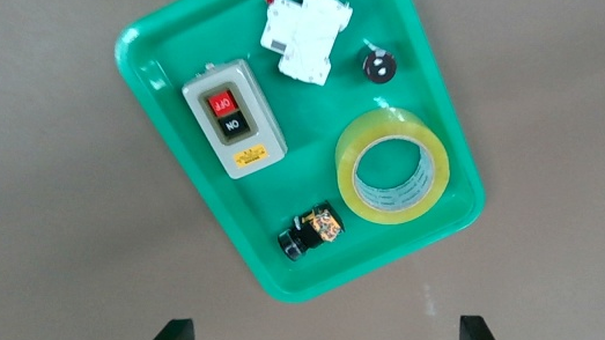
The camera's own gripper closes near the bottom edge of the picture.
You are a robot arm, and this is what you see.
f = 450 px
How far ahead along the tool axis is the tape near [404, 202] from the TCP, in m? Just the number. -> 0.295
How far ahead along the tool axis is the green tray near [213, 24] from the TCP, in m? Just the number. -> 0.258
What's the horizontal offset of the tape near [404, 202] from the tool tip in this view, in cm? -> 5.7 right
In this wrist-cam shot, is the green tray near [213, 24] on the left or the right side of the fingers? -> left
